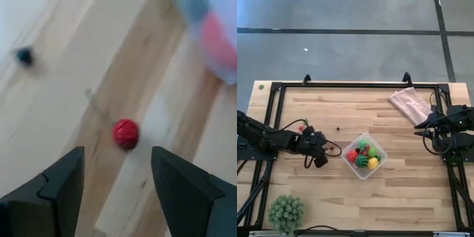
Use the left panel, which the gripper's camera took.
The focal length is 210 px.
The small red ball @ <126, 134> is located 41mm from the end effector's fingertips.
